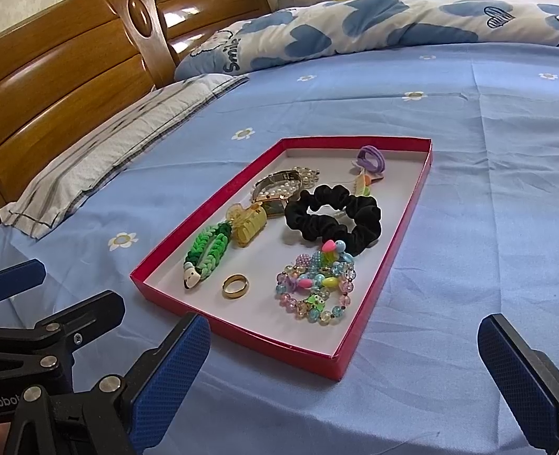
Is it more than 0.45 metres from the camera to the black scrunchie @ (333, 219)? No
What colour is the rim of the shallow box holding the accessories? The rim of the box is red.
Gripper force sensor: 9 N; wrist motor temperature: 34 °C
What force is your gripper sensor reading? My gripper force sensor is reading 9 N.
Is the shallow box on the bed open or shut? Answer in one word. Open
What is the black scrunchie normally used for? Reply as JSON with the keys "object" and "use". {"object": "black scrunchie", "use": "tying back hair"}
